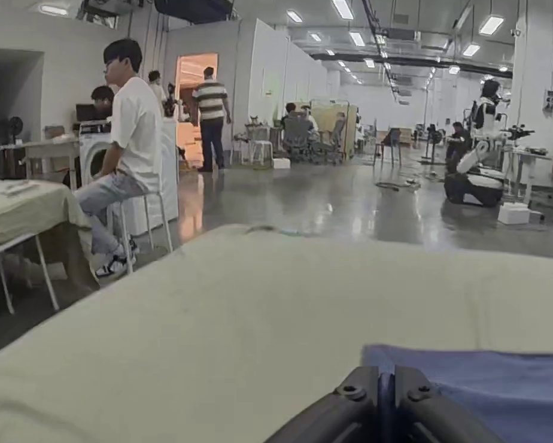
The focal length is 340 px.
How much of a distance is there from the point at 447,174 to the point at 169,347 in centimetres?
397.3

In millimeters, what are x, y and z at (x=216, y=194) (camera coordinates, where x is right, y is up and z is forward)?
(-734, 314, 4124)

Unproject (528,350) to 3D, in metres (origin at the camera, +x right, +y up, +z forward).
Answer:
(0.397, -0.221, 0.421)

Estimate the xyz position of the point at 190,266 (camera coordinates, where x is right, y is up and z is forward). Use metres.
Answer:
(-0.220, -0.108, 0.849)

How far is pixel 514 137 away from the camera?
3.141 m

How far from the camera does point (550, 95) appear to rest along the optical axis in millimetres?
4215

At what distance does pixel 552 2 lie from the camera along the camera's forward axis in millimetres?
3802

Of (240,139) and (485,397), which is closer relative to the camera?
(485,397)

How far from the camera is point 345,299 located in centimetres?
65.6

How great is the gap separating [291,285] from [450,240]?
212.8 centimetres

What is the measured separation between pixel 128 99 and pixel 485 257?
5.572 ft

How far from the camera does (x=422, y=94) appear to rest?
6.984 meters

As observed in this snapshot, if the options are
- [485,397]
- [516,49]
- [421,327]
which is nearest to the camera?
[485,397]

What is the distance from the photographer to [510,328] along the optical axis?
1.608ft

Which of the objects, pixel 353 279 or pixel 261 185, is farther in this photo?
pixel 261 185

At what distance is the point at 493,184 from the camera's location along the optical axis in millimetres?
3334

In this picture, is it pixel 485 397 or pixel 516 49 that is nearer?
pixel 485 397

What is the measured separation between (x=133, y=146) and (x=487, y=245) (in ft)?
8.238

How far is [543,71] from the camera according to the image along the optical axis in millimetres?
4247

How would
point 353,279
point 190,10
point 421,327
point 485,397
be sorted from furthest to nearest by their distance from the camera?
point 190,10, point 353,279, point 421,327, point 485,397

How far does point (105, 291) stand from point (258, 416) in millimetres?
502

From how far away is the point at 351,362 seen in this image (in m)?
0.464

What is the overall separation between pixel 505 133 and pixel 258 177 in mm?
3637
